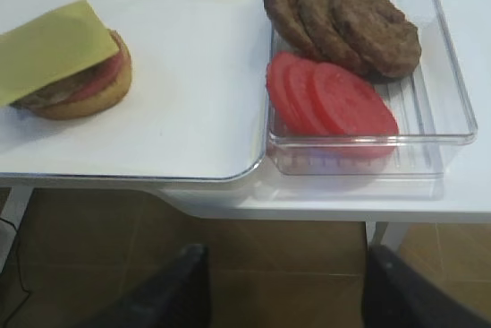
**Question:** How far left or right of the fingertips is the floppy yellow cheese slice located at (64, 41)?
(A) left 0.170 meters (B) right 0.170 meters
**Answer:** (A) left 0.170 meters

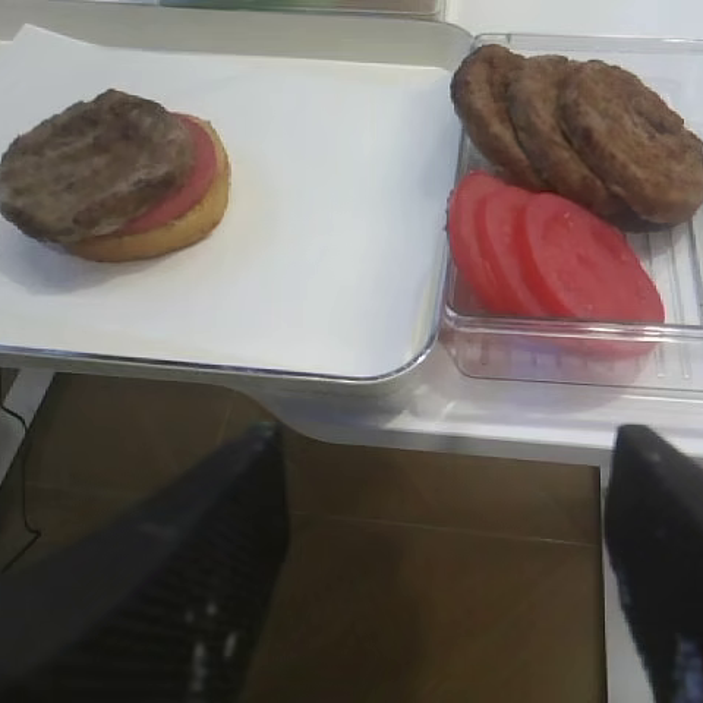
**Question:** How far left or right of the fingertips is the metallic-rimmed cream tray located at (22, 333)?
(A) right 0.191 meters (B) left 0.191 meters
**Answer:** (B) left 0.191 meters

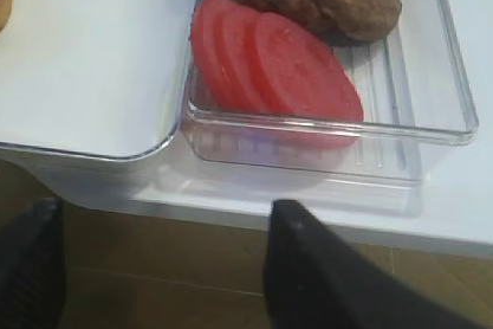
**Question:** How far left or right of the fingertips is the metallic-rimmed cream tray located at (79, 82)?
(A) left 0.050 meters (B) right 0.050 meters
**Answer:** (A) left 0.050 meters

